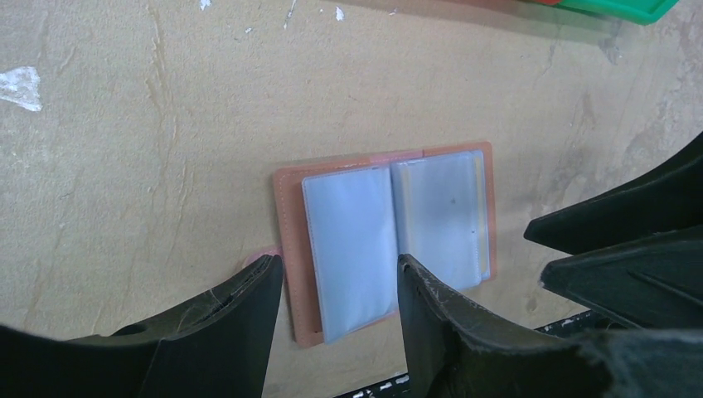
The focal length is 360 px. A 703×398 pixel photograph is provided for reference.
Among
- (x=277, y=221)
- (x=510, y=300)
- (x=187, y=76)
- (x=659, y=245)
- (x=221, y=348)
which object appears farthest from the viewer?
(x=510, y=300)

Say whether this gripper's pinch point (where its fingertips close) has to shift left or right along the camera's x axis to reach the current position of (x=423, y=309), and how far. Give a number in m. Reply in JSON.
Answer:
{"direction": "right", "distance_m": 0.025}

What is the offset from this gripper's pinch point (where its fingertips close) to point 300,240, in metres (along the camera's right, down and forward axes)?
(-0.023, -0.004, 0.050)

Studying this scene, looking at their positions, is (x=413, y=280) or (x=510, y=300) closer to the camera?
(x=413, y=280)

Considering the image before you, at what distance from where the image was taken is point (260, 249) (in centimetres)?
19.2

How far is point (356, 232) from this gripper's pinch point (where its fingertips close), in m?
0.060

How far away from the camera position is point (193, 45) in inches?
6.62

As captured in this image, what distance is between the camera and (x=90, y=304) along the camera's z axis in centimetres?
15.9

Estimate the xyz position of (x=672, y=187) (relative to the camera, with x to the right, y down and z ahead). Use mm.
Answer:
(169, -8, 188)

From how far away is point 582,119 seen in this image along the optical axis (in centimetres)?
30.9

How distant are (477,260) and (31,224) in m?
0.251

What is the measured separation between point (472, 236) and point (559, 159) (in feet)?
0.389

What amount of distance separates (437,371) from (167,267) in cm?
14.4

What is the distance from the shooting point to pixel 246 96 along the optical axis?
18.2 cm

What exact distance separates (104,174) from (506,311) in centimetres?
28.4

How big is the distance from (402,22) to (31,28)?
0.593 ft

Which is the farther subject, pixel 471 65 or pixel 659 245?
pixel 471 65

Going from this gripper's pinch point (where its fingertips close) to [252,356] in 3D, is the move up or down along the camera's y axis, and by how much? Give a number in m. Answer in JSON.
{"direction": "down", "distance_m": 0.020}

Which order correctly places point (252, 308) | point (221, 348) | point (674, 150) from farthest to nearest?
point (674, 150) → point (252, 308) → point (221, 348)

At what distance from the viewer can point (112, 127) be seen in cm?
15.7

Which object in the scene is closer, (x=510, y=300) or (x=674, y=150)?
(x=510, y=300)

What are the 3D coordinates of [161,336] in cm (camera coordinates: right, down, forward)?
(-3.7, 2.5, 6.6)

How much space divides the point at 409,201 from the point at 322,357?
0.109 meters

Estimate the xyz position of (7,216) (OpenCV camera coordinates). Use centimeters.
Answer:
(-14.2, 0.6, 14.4)

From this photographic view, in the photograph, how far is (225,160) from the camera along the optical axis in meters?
0.180

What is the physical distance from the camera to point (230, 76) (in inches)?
6.97

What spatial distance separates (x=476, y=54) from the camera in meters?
0.247
